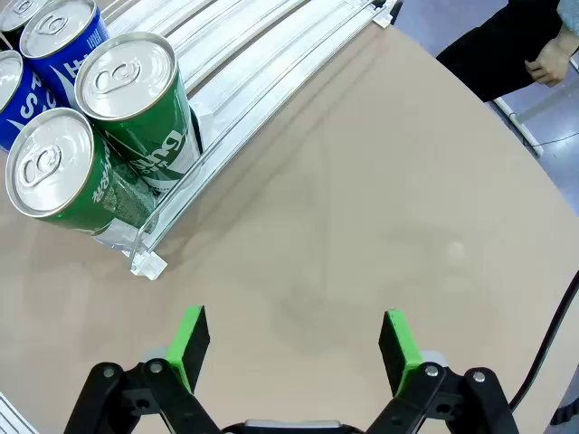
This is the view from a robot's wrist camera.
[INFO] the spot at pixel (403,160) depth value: 294mm.
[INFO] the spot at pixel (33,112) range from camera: 142mm.
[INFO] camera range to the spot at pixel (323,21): 304mm.
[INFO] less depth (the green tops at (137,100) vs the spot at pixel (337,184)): The green tops at (137,100).
